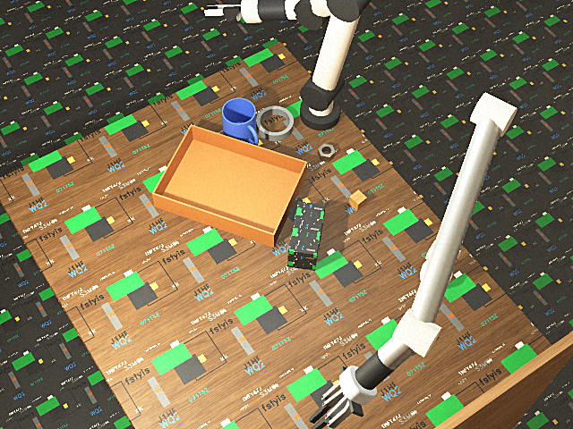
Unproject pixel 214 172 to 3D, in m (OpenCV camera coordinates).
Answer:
(-0.178, -0.105, 2.074)

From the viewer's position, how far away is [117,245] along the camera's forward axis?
196.3 centimetres

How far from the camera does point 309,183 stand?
206.6 centimetres

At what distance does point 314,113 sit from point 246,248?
1.347 ft

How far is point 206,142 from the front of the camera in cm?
211.6

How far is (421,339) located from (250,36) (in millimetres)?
2161

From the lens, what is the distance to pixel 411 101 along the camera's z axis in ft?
10.111

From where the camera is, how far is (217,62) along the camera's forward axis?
10.376 ft

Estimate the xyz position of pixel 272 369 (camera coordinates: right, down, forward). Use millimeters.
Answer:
(-30, 335, 1810)

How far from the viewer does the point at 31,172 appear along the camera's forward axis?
2067 mm

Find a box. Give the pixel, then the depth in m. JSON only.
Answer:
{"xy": [306, 236], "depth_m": 1.897}

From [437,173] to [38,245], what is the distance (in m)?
1.475

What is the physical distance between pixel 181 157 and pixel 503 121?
93.7 centimetres

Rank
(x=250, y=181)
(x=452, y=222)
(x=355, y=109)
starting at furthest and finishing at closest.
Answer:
(x=355, y=109) → (x=250, y=181) → (x=452, y=222)

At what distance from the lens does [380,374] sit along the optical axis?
1.342m

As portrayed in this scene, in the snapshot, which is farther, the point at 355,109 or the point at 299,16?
the point at 355,109

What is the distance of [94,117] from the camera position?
3.012m

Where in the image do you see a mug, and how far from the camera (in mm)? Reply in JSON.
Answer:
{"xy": [240, 115], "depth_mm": 2135}

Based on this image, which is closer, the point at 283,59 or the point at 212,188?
the point at 212,188
